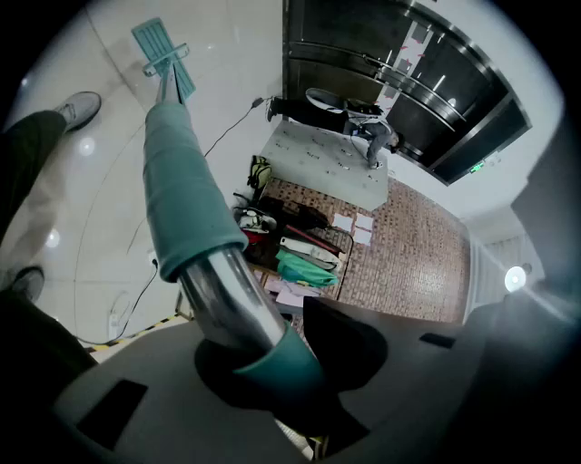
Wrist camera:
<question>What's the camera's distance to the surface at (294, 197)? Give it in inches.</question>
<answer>76.1 inches or so.</answer>
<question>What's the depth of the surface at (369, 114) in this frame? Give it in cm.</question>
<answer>That's 100.1 centimetres.</answer>
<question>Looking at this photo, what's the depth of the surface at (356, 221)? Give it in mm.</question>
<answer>Approximately 1918 millimetres.</answer>
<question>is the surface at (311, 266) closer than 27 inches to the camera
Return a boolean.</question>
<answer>false</answer>
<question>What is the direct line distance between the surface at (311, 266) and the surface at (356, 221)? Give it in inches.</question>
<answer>I get 43.5 inches.</answer>
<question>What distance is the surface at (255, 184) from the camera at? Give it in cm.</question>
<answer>Roughly 172.1 centimetres.</answer>
